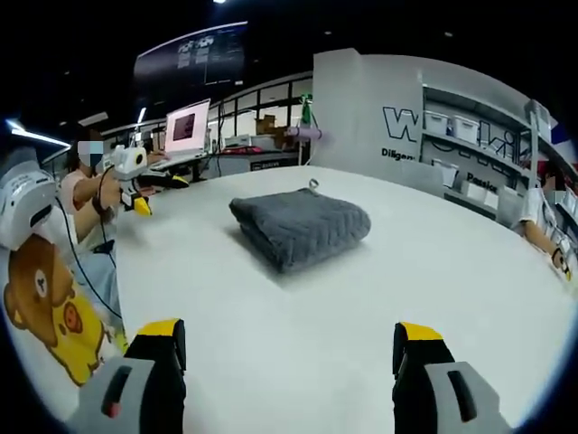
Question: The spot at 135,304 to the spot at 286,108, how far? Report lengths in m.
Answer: 4.49 meters

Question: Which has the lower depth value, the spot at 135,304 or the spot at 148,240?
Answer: The spot at 135,304

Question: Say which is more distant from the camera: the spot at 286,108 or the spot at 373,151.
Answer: The spot at 286,108

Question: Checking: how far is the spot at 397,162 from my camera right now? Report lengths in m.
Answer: 2.21 meters

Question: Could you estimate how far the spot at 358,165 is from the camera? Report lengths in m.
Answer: 2.56 meters

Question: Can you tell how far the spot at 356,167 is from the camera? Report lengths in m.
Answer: 2.60 meters

